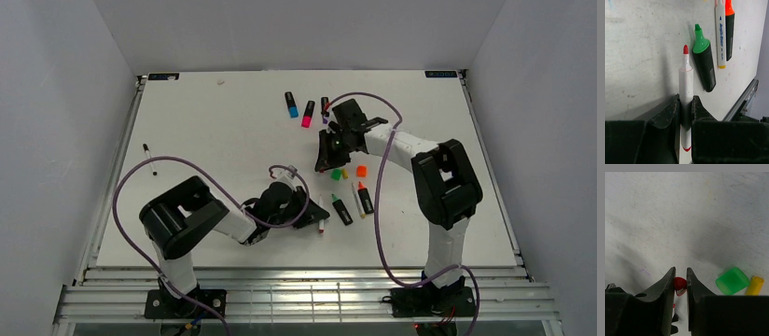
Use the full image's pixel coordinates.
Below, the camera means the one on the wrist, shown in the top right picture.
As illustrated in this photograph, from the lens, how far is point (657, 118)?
84 millimetres

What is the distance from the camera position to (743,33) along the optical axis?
0.988 feet

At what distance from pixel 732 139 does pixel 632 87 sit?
0.299ft

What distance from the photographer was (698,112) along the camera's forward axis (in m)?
0.09

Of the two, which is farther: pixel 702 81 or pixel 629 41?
pixel 702 81

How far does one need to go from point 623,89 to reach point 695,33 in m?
0.09

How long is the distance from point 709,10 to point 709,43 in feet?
0.16

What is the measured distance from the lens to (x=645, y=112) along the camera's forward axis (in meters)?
0.12

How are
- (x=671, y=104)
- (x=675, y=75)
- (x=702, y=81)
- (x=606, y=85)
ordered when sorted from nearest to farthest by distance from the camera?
(x=606, y=85), (x=671, y=104), (x=675, y=75), (x=702, y=81)

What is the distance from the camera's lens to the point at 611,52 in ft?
0.29

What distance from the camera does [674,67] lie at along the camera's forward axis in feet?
0.46

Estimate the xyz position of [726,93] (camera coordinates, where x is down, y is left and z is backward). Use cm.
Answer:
(2.4, -8.6, -28.9)

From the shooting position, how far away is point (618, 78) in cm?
9.5

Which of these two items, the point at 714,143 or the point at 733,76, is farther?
the point at 733,76

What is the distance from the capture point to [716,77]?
0.23 meters

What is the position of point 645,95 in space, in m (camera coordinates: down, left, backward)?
(0.012, 0.035, -0.116)

